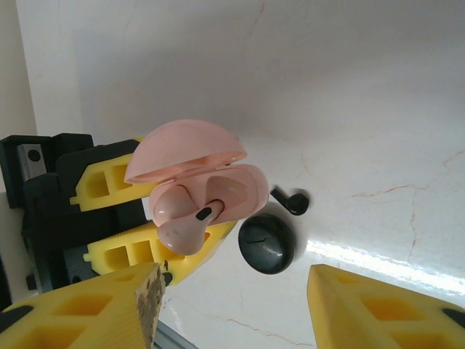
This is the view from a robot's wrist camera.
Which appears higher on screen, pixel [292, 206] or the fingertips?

Pixel [292, 206].

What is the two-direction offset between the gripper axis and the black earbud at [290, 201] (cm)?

4.2 to the right, then 4.2 down

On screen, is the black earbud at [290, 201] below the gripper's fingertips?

No.

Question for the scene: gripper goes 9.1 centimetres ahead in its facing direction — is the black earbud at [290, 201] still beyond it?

Yes.

